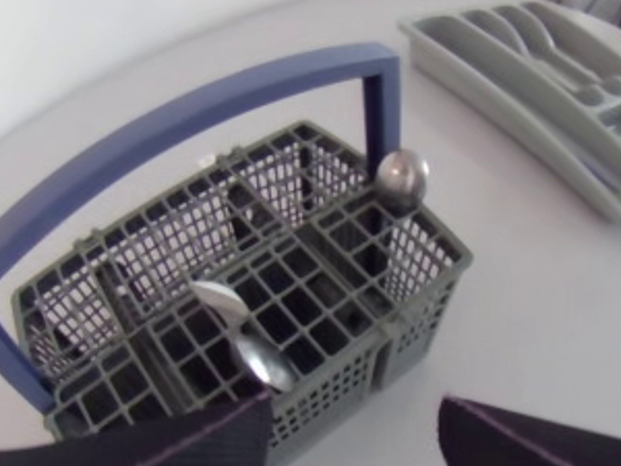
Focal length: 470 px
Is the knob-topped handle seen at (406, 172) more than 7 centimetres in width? no
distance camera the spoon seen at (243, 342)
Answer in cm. 18.4 centimetres
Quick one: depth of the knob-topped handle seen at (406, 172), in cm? 23.6 centimetres
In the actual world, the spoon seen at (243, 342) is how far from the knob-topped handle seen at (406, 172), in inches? 4.8 inches
